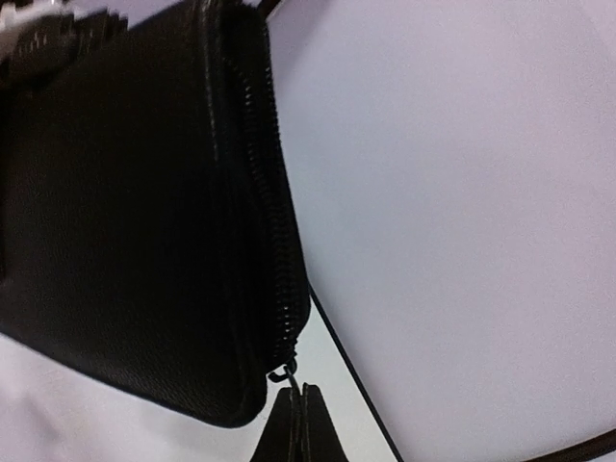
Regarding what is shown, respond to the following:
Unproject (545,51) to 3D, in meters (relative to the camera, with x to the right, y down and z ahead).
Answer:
(0.398, -0.292, 0.374)

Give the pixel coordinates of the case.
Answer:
(126, 213)

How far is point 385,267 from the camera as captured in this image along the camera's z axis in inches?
24.03

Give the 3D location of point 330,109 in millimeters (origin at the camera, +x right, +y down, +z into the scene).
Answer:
(65, -255, 653)

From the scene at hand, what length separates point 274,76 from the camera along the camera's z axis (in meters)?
0.739

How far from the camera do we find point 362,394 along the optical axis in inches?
24.58

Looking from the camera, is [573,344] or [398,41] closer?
[573,344]

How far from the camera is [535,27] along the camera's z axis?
37.4 centimetres

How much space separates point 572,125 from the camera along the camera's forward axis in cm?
37.1

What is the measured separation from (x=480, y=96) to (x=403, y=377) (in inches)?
21.53

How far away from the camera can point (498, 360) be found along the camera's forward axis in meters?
0.479

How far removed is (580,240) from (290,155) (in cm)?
60.5

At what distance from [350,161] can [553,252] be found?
1.353 feet

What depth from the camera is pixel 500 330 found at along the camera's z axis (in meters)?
0.477

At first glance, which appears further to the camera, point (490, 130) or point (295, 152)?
point (295, 152)

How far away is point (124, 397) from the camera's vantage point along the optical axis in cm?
33.8

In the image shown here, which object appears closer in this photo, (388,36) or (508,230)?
(508,230)

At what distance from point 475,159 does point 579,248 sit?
0.229m
